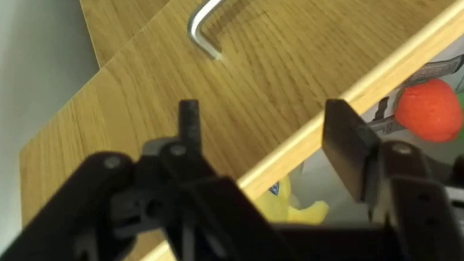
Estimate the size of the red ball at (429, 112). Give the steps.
Actual size ≈ 5.2 cm
Endpoints: (416, 135), (447, 84)
Size in the image = √((447 - 416)² + (135 - 84)²) = 60 px
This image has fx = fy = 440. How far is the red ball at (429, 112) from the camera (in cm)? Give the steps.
Distance from the camera = focal length · actual size / size in the image = 440 · 5.2 / 60 = 38.1 cm
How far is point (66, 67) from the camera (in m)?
0.654
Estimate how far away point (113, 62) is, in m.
0.309
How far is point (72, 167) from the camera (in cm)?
28.6
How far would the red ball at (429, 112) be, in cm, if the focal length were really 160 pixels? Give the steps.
Distance from the camera = focal length · actual size / size in the image = 160 · 5.2 / 60 = 13.9 cm
